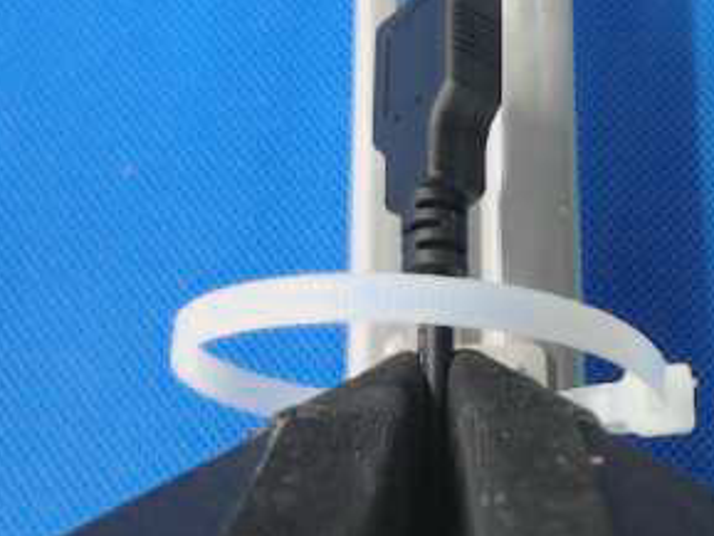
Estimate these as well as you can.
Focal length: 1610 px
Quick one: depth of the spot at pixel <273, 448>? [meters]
About 0.119 m.
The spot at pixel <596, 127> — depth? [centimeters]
About 23.9 cm.
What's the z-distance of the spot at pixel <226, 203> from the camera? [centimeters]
About 23.7 cm.
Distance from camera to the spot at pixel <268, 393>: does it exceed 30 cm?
No.
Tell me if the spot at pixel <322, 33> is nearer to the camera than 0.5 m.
Yes.
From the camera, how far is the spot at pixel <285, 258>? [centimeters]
About 23.2 cm.
